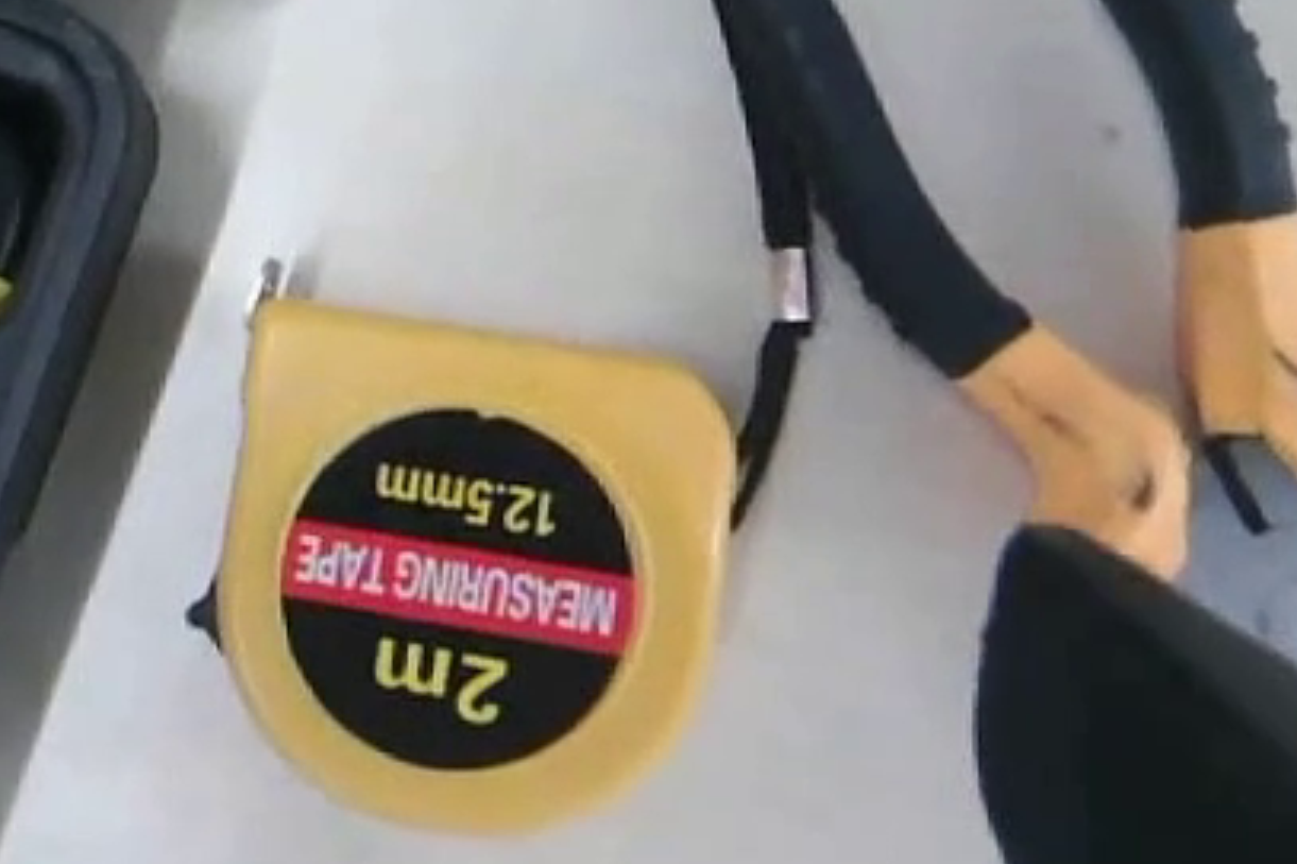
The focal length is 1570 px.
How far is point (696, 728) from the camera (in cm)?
19.8
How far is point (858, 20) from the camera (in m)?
0.202
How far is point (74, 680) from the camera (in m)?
0.203
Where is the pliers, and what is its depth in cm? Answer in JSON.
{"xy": [1260, 524], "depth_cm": 18.1}
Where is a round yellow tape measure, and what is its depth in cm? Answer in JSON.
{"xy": [473, 578], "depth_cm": 18.0}
